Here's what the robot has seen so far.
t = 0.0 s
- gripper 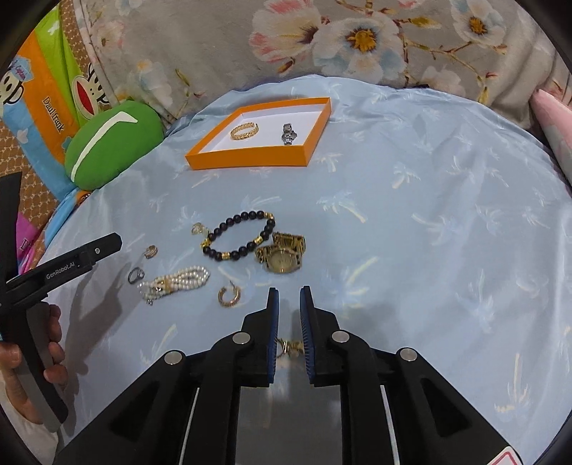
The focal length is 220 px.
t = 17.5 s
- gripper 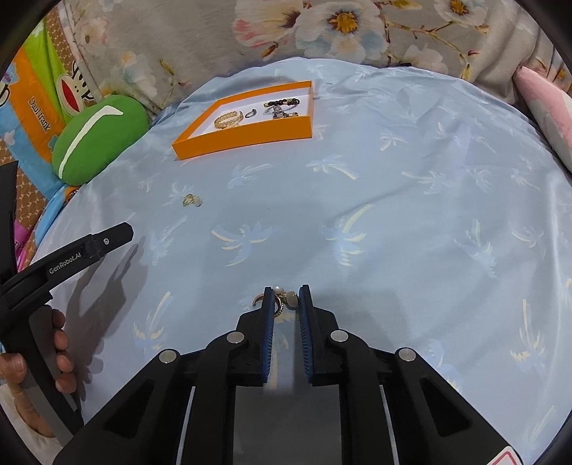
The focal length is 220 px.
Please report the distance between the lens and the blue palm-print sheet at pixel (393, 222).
14.9 centimeters
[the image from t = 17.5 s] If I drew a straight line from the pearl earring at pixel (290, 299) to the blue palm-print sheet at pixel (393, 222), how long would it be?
9.2 centimeters
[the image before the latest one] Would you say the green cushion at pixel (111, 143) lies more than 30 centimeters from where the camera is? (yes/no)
Yes
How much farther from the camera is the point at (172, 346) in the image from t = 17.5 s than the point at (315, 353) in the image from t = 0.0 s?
4.8 centimeters
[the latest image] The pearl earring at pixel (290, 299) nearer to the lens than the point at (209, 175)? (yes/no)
Yes
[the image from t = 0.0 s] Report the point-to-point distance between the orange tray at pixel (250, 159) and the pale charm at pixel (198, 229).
12.7 centimeters
